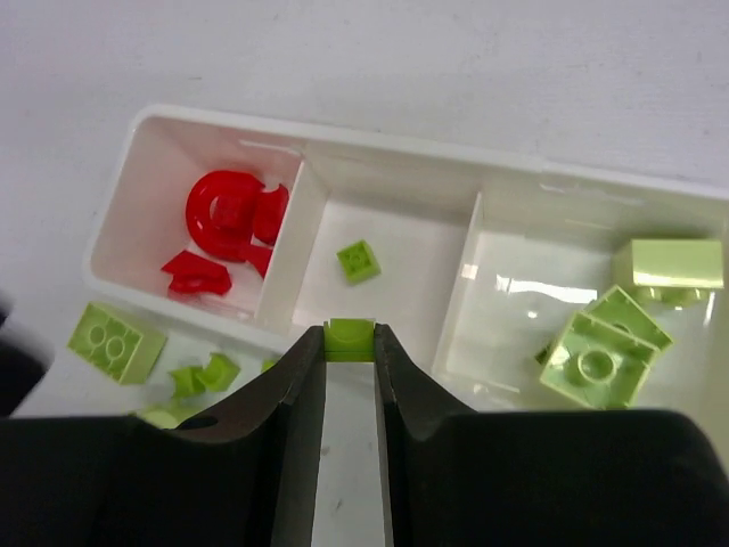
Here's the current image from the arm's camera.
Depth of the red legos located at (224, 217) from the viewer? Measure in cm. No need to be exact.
Looks like 25 centimetres.
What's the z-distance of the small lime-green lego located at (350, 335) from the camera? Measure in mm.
147 millimetres.
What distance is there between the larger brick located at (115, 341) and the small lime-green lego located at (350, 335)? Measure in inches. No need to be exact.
About 7 inches.
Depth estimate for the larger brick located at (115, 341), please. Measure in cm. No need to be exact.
Approximately 26 centimetres.
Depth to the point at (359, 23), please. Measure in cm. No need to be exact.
It's about 27 centimetres away.
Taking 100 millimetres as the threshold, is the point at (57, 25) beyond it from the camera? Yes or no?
Yes
